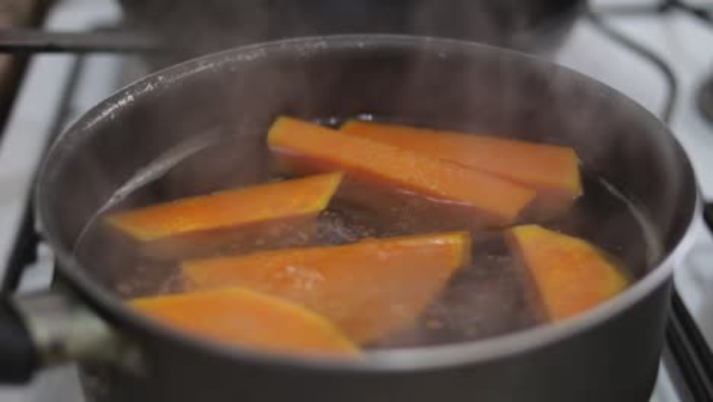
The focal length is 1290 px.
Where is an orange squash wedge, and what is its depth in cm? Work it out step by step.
Pixel: (346, 277)
Endpoints: (185, 280), (468, 259)
Size in pixels = sqrt((468 - 185)**2 + (280 - 259)**2) = 284 px
True size ~ 9.5 cm
Distance = focal length * true size / size in pixels = 1290 * 9.5 / 284 = 43.2 cm
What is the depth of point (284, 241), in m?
0.463
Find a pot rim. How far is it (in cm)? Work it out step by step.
Pixel: (369, 360)
Endpoints: (35, 186), (661, 282)
Size in pixels = sqrt((661 - 35)**2 + (282 - 186)**2) = 633 px
True size ~ 18.0 cm
Distance = focal length * true size / size in pixels = 1290 * 18.0 / 633 = 36.7 cm
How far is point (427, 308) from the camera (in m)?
0.430
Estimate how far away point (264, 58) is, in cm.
51.7
